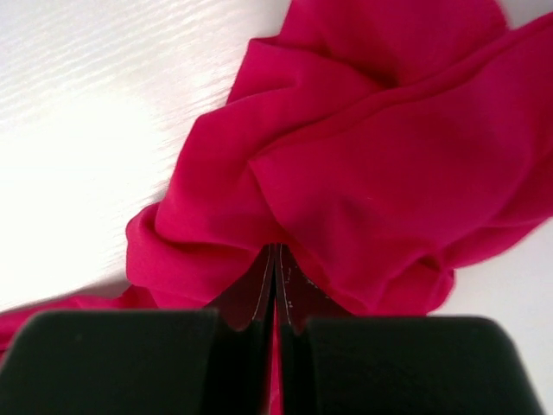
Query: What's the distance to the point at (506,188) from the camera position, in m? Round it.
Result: 0.15m
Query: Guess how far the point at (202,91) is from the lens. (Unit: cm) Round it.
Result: 17cm
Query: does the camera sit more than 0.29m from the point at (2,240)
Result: No
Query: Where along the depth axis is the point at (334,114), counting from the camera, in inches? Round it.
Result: 6in
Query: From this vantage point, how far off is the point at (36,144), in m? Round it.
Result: 0.18m
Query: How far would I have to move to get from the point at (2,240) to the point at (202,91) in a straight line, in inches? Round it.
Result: 6in
